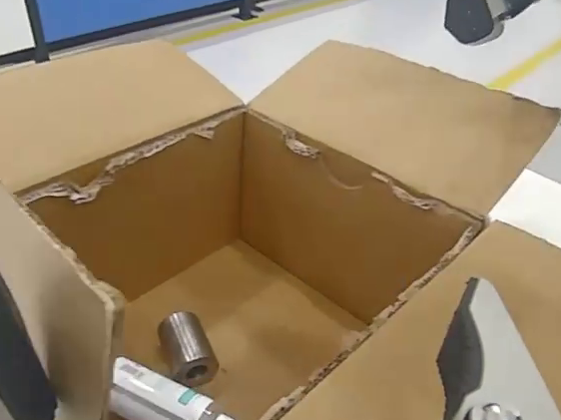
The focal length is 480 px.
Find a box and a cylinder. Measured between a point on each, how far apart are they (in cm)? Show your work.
Box: pixel (401, 133), depth ≈ 38.5 cm
Cylinder: pixel (191, 348), depth ≈ 38.3 cm
Gap in the image plane ≈ 24.3 cm
Depth gap = 38.5 − 38.3 = 0.2 cm
Straight-line distance = √(gap in the image plane² + depth gap²) = √(24.3² + 0.2²) = 24.3 cm
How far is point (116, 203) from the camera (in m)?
0.38
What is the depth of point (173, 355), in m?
0.39
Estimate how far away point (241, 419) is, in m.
0.37
